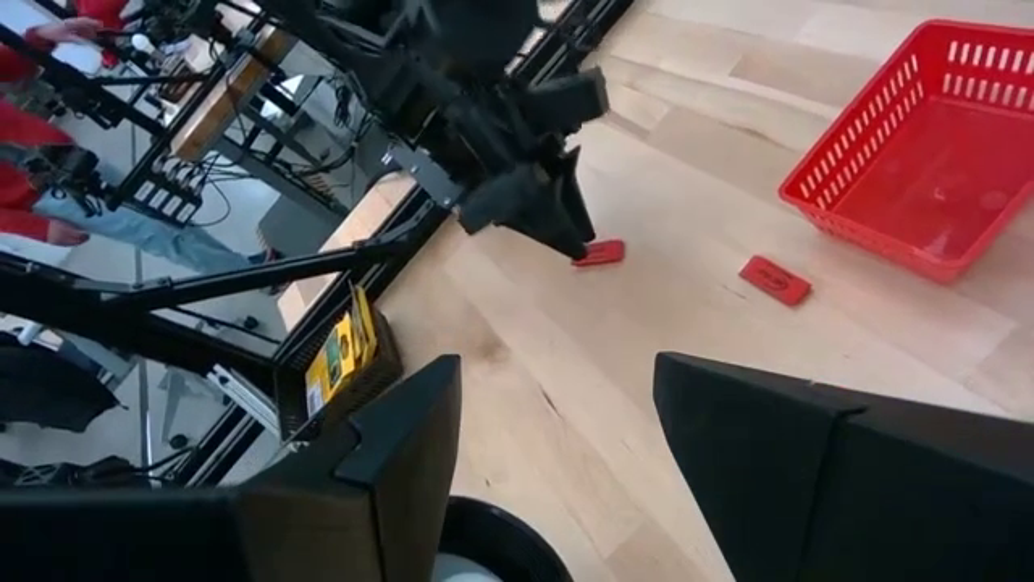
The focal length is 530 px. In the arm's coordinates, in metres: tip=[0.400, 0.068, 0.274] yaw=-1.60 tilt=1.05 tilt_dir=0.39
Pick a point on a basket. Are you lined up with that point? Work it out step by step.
Basket: at (921, 154)
Where the gripper would land if lowered straight down: (814, 527)
Offset right in the picture ≈ 0.131 m
Offset up in the picture ≈ 0.227 m
Picture right, in the arm's axes = (cos(yaw), sin(yaw)) = (cos(-1.60), sin(-1.60)) = (-0.029, -1.000)
Picture up, in the arm's axes = (-sin(yaw), cos(yaw)) = (1.000, -0.029)
Move = offset right * picture right + offset up * picture up = 0.131 * (-0.029, -1.000) + 0.227 * (1.000, -0.029) = (0.223, -0.138) m
Target = tip + move = (0.400, 0.068) + (0.223, -0.138) = (0.623, -0.070) m
Distance to move = sqrt(0.223^2 + (-0.138)^2) = 0.262 m
Lined up (within 0.02 m)? 0.262 >= 0.02, so no
